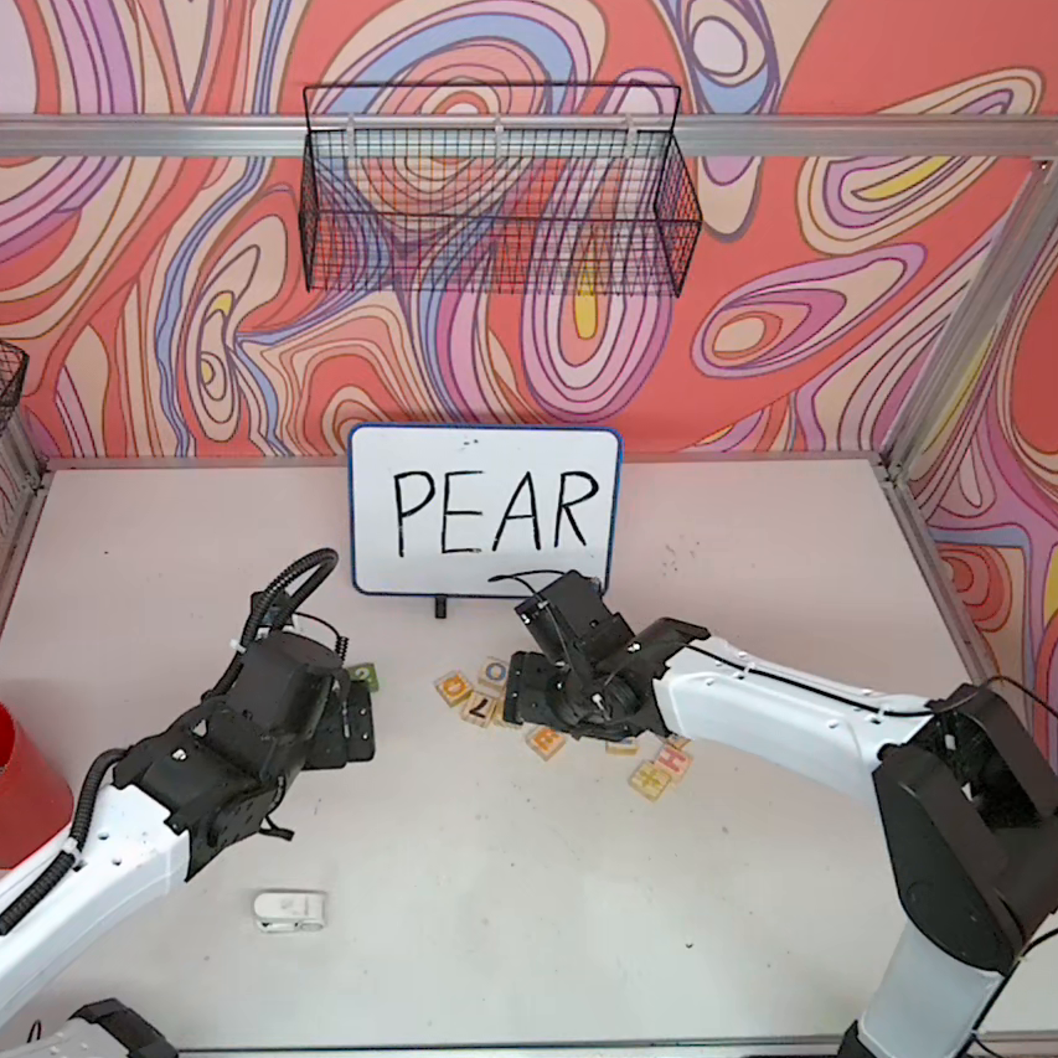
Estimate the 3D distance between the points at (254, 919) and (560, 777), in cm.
33.1
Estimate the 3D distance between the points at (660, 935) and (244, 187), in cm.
86.7
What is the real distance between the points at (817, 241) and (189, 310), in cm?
73.4
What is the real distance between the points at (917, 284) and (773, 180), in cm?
24.0
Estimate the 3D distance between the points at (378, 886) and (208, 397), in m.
0.652
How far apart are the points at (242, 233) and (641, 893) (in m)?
0.810
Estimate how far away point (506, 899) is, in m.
0.865
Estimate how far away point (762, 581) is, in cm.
110.4
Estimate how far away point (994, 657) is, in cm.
107.7
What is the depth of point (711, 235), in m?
1.023
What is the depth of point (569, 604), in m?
0.730
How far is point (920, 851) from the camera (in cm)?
48.3
